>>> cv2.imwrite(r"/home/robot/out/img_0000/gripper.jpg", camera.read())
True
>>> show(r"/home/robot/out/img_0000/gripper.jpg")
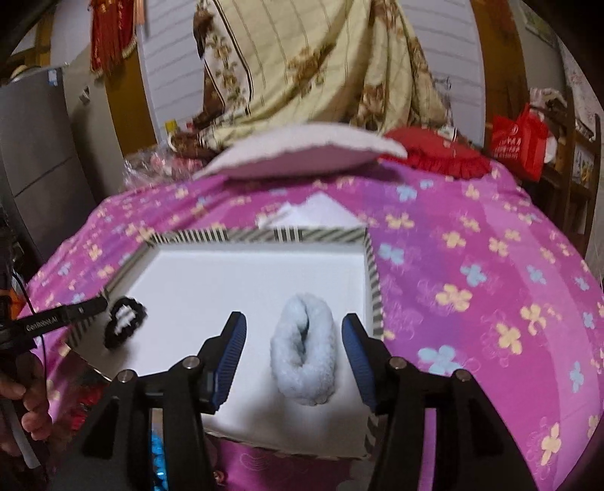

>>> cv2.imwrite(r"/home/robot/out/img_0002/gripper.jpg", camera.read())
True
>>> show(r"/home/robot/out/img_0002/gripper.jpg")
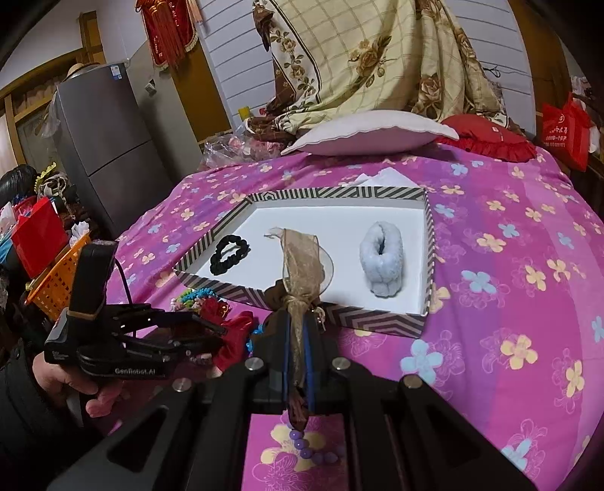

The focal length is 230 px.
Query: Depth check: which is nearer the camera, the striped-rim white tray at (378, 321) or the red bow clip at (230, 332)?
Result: The striped-rim white tray
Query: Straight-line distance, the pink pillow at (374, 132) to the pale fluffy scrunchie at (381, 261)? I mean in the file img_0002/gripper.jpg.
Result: Approximately 39.0 cm
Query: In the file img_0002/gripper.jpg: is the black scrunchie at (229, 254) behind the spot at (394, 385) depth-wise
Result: Yes
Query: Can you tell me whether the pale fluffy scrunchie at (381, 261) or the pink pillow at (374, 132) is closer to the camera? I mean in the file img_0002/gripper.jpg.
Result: The pale fluffy scrunchie
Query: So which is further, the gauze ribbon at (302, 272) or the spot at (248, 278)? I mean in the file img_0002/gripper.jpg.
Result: The spot at (248, 278)
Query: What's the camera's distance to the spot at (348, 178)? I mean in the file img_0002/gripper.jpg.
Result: Approximately 47.7 cm
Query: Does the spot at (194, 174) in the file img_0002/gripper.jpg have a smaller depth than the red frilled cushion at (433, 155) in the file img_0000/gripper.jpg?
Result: No
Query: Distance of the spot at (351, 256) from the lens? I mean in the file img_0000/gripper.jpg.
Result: Approximately 27.0 cm
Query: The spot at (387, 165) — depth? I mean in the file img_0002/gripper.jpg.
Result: Approximately 47.1 cm
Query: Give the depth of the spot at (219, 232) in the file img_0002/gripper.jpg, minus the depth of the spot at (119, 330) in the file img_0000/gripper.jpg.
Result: 17.1 cm
